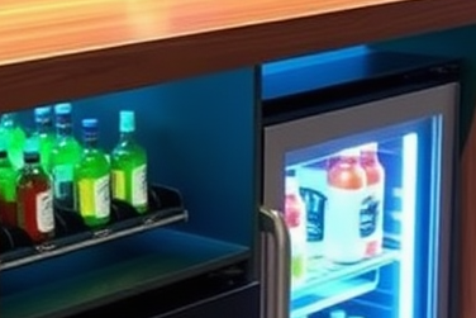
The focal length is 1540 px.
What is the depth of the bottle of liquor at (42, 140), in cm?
252.5
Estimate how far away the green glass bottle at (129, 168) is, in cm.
250.2
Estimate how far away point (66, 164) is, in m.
2.479
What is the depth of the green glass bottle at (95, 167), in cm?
243.9
